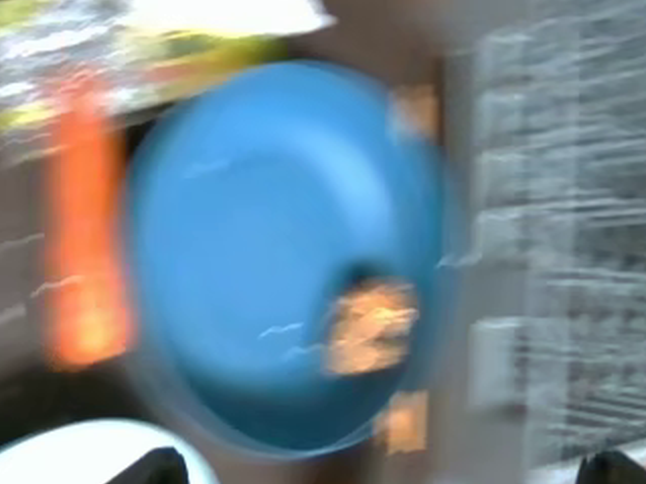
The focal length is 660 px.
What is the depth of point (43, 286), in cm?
29.7
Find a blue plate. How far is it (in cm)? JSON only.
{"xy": [288, 199], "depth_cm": 38.5}
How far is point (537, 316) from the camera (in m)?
0.398
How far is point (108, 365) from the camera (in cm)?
31.5
